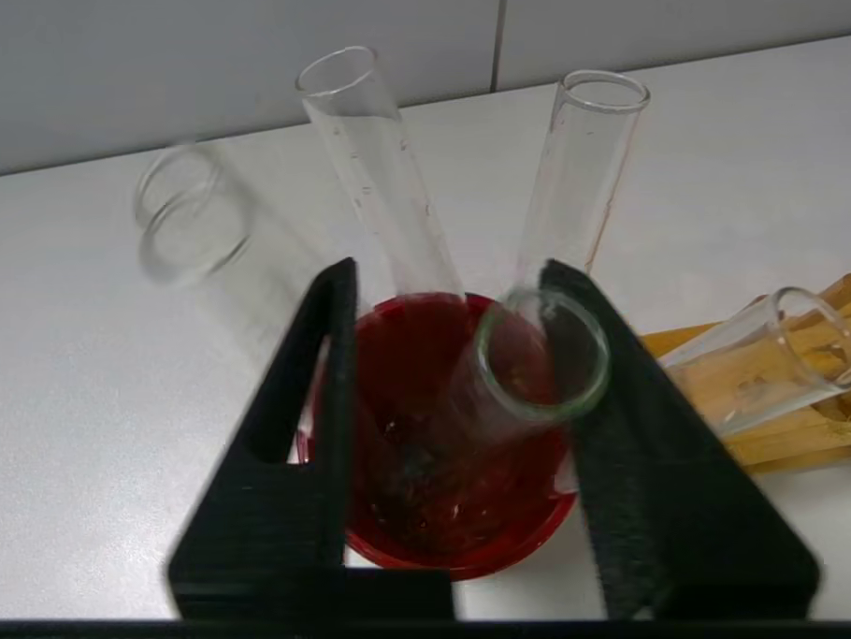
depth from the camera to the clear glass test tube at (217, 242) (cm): 32
